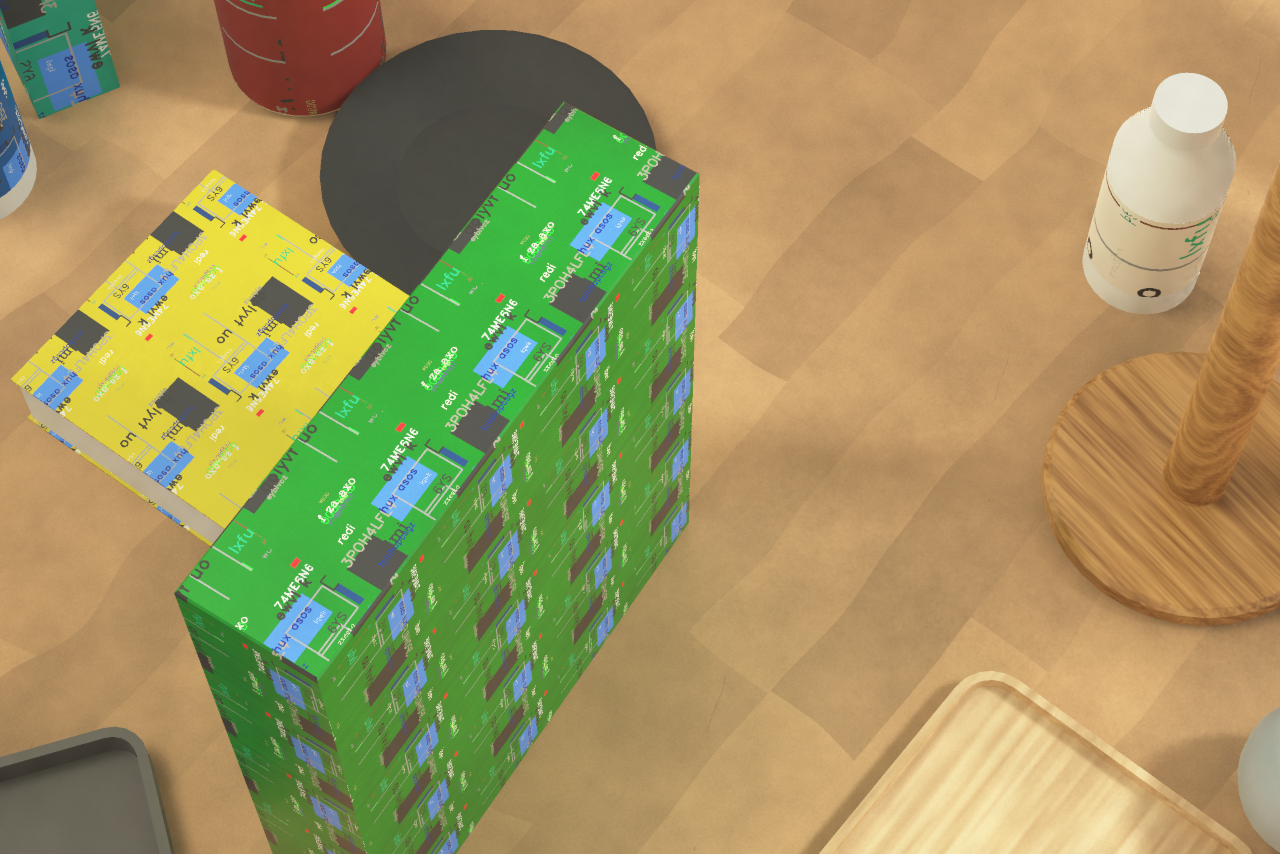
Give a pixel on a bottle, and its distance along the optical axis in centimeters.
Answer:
[1161,198], 110.7 centimeters

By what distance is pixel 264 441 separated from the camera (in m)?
1.116

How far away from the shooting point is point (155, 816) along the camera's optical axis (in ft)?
3.470

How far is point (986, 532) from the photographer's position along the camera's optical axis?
1135 millimetres

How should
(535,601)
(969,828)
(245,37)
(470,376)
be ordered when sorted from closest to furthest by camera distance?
(470,376), (535,601), (969,828), (245,37)

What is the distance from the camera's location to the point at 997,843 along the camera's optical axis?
106.6cm

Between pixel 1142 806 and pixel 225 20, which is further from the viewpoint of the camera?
pixel 225 20

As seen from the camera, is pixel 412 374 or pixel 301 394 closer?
pixel 412 374

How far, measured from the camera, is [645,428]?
1000mm

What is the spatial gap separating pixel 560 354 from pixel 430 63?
1.319ft

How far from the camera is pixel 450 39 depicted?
1237 mm

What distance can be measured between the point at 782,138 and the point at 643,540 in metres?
0.241

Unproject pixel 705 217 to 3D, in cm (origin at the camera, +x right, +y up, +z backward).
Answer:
(3.0, 9.5, -121.0)

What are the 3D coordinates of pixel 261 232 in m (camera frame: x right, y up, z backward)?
(-0.166, 0.085, -1.165)

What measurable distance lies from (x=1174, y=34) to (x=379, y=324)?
1.337ft

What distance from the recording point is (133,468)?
112.1cm

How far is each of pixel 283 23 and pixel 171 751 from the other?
32.2 centimetres

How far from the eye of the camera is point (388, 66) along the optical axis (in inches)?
48.42
